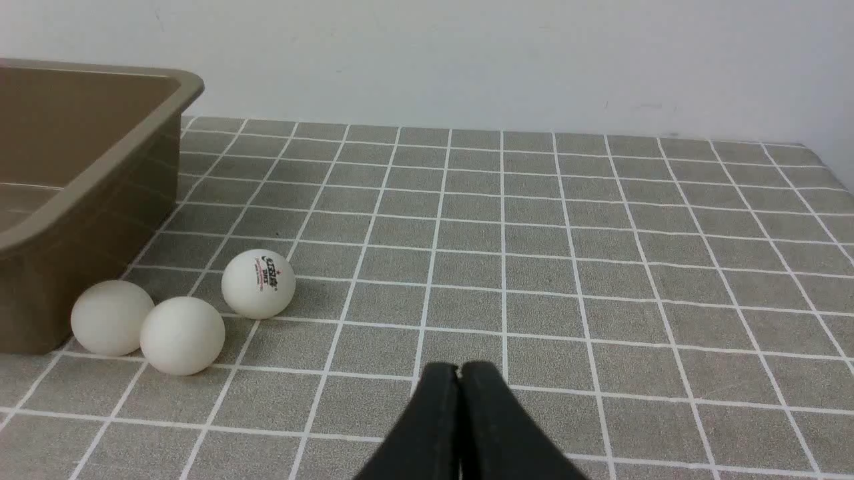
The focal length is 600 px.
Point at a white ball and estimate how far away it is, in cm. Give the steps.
Position in the image: (182, 335)
Endpoints: (182, 297), (182, 375)
Apparent size = 375 - 297 = 78 px
Real size: about 4.0 cm
Distance from the camera = focal length * real size / apparent size = 600 * 4.0 / 78 = 30.8 cm
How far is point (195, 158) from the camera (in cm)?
51.3
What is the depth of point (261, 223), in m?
0.43
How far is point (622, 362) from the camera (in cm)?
33.2
